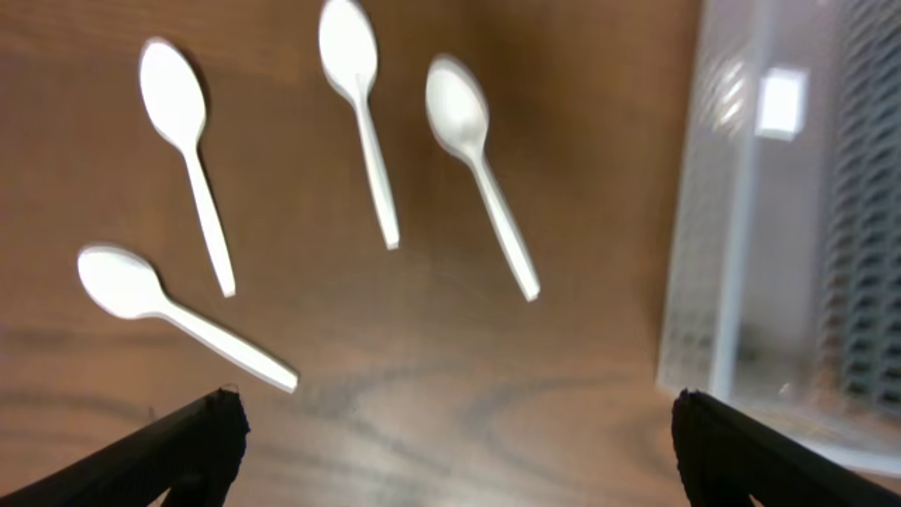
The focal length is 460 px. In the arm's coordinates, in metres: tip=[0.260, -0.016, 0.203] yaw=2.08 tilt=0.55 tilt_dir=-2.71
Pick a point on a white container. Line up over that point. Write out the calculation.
White container: pixel (749, 349)
Spot straight below the gripper: (437, 335)
Offset right in the image ≈ 0.215 m
Offset up in the image ≈ -0.009 m
Image right, in the arm's axes = (cos(yaw), sin(yaw)) = (cos(2.08), sin(2.08)) = (-0.487, 0.873)
Image up, in the arm's axes = (-sin(yaw), cos(yaw)) = (-0.873, -0.487)
Move = offset right × image right + offset up × image up = 0.215 × (-0.487, 0.873) + (-0.009) × (-0.873, -0.487) = (-0.097, 0.192) m
New position = tip + move = (0.260, -0.016) + (-0.097, 0.192) = (0.163, 0.176) m
Length of the move = √((-0.097)² + 0.192²) = 0.215 m
Lined up to begin with (within 0.02 m)? 0.215 ≥ 0.02, so no
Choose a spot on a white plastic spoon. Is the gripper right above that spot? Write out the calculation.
White plastic spoon: pixel (120, 280)
Spot straight below the gripper: (437, 335)
Offset right in the image ≈ -0.212 m
Offset up in the image ≈ 0.034 m
Image right, in the arm's axes = (cos(yaw), sin(yaw)) = (cos(2.08), sin(2.08)) = (-0.487, 0.873)
Image up, in the arm's axes = (-sin(yaw), cos(yaw)) = (-0.873, -0.487)
Move = offset right × image right + offset up × image up = -0.212 × (-0.487, 0.873) + 0.034 × (-0.873, -0.487) = (0.074, -0.202) m
New position = tip + move = (0.260, -0.016) + (0.074, -0.202) = (0.334, -0.218) m
Length of the move = √(0.074² + (-0.202)²) = 0.215 m
Lined up (within 0.02 m)? 0.215 ≥ 0.02, so no
